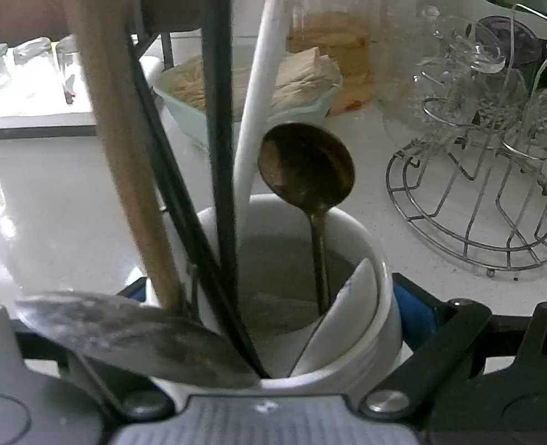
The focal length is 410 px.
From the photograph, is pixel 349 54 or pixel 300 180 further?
pixel 349 54

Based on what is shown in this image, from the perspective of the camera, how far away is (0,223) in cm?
30.2

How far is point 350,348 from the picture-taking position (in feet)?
0.325

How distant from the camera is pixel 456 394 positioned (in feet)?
0.185

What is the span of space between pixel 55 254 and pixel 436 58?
1.075ft

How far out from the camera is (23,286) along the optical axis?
0.255 m

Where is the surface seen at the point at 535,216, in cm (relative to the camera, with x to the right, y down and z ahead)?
(22.2, 0.0, 29.7)

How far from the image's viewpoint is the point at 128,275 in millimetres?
268

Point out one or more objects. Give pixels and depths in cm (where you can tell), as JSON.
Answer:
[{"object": "black handle", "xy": [219, 62]}, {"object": "white handle", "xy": [279, 6]}, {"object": "big metal ladle bowl", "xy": [129, 335]}, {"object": "dark metal spoon", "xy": [306, 168], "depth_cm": 10.8}, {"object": "white ceramic spoon", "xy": [345, 319], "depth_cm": 10.1}, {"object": "wooden handle", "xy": [106, 106]}]

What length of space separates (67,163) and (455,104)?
35.1 centimetres

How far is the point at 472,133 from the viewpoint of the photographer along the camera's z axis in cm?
31.8

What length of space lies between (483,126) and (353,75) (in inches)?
5.99

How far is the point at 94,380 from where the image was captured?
0.063m

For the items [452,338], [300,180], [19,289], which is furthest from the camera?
[19,289]

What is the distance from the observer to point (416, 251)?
0.925 ft

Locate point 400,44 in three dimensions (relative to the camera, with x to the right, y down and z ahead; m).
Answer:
(0.134, -0.183, 0.385)

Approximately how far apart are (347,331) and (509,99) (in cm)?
28.2

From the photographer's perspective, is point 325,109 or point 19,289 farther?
point 325,109
